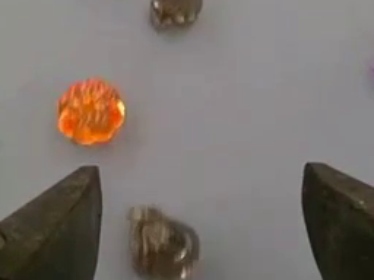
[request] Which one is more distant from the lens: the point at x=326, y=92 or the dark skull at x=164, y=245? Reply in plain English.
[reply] It's the point at x=326, y=92.
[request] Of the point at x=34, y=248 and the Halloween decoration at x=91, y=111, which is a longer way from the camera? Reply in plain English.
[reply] The Halloween decoration at x=91, y=111 is further.
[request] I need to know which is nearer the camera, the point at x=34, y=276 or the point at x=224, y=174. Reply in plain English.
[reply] The nearer one is the point at x=34, y=276.
